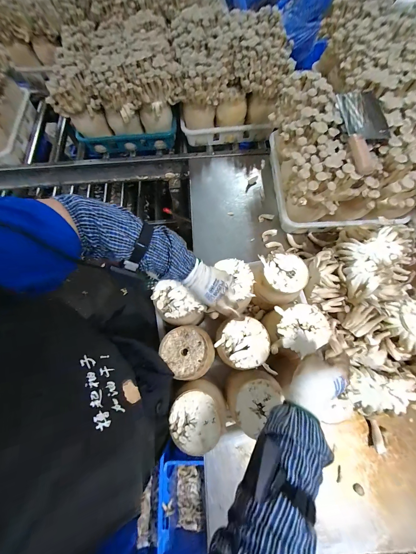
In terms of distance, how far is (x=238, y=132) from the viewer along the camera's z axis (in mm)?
937

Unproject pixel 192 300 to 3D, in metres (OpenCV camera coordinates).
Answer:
(-0.039, 0.060, 0.520)

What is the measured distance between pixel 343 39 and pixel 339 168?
744 mm

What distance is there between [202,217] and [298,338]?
55.6 centimetres

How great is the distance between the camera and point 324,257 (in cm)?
59.5

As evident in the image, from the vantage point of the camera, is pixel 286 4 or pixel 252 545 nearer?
pixel 252 545

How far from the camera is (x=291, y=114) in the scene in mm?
662

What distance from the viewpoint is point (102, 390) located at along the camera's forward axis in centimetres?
25.8

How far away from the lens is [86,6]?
925mm

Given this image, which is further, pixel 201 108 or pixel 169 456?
pixel 169 456

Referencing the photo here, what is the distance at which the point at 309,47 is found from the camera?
120.9 centimetres

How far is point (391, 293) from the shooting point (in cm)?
57.3

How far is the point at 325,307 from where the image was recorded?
1.949 ft

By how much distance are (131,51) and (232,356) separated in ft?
3.715

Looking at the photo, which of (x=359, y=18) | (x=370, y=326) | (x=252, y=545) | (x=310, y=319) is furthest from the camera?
(x=359, y=18)

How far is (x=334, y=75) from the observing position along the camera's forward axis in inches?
34.70

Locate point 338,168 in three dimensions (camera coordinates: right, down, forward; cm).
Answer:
(33.0, -27.4, 52.9)

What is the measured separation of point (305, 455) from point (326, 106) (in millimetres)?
834

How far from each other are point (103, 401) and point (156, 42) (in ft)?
3.856

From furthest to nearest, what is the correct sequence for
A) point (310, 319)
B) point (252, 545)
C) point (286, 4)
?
point (286, 4), point (310, 319), point (252, 545)

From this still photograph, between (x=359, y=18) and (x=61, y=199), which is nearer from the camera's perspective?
(x=61, y=199)

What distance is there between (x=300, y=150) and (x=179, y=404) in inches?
28.55

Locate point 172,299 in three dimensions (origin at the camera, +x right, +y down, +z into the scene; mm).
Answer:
(-90, 56, 526)
